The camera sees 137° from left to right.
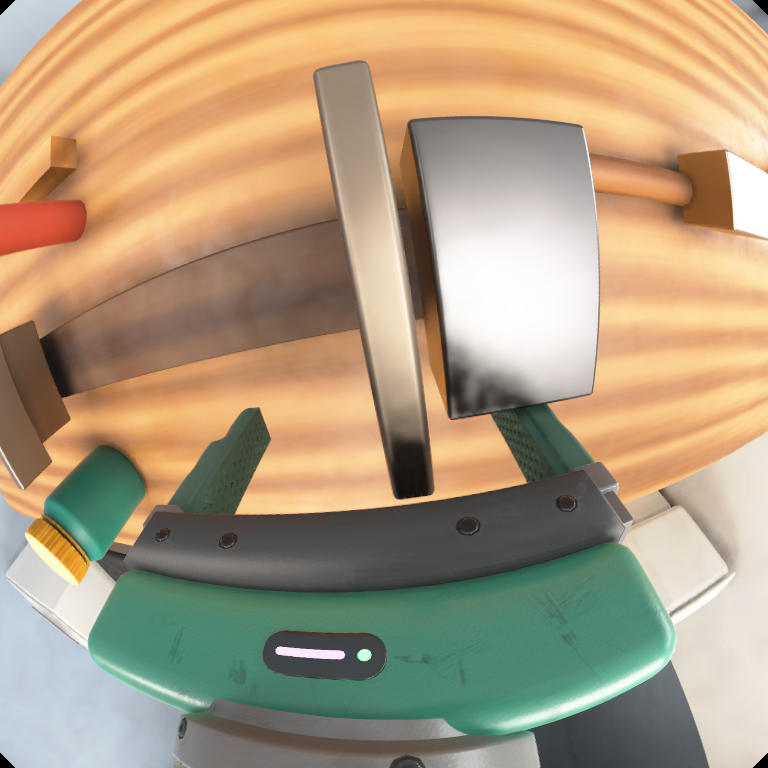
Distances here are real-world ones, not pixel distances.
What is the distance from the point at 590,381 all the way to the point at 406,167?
10.4cm

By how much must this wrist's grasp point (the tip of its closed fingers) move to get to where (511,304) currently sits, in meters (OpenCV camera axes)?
(0.045, -0.037, -0.060)

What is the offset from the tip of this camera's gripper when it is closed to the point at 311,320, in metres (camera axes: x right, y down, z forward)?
(-0.033, -0.046, 0.014)

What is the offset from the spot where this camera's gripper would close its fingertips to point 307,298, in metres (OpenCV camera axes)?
(-0.035, -0.057, 0.009)

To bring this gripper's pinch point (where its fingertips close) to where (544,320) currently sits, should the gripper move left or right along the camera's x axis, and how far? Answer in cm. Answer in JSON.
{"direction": "right", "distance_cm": 5.8}

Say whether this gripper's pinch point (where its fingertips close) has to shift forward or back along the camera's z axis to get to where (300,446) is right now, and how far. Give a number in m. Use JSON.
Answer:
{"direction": "forward", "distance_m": 0.078}

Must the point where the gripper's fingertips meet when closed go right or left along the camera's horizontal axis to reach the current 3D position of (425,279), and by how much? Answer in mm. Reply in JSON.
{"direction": "right", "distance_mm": 20}

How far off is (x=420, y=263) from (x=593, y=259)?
64 millimetres

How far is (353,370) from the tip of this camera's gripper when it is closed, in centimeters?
5.8

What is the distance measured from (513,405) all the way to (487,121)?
0.095 metres

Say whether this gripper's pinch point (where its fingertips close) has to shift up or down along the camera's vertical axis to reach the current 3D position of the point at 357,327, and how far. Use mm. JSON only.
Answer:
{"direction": "up", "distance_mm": 42}

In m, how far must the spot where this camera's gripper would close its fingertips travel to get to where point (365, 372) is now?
0.057

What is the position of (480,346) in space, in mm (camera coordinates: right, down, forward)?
(31, -12, 99)

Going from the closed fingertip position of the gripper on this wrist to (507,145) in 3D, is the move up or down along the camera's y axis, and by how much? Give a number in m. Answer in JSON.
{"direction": "up", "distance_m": 0.083}

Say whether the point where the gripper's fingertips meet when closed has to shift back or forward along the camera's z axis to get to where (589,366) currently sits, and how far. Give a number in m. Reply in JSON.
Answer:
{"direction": "back", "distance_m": 0.051}

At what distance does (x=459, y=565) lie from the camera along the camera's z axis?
0.156 feet

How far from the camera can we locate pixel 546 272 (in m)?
0.088

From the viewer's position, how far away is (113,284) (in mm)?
174

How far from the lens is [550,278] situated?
0.089 meters

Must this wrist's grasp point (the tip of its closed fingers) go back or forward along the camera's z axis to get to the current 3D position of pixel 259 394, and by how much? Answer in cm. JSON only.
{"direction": "forward", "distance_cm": 6.0}
